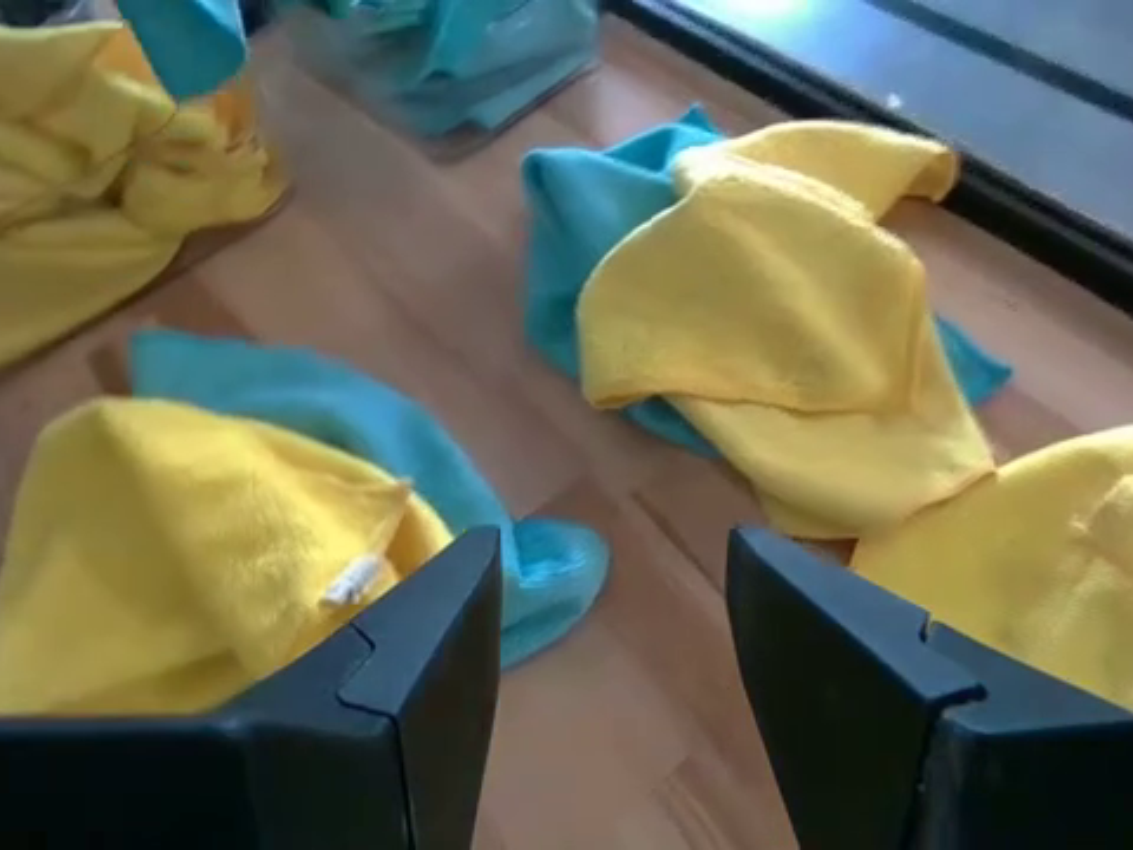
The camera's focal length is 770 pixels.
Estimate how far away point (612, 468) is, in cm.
34.8
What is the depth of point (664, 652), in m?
0.30
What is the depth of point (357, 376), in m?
0.38
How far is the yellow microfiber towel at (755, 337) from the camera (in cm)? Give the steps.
Actual span ≈ 14.5 cm
Edge pixels: (582, 358), (932, 316)
Span in the image = √((932 - 582)² + (358 - 316)²) = 353 px
Depth = focal length · actual span / span in the image = 770 · 14.5 / 353 = 31.6 cm
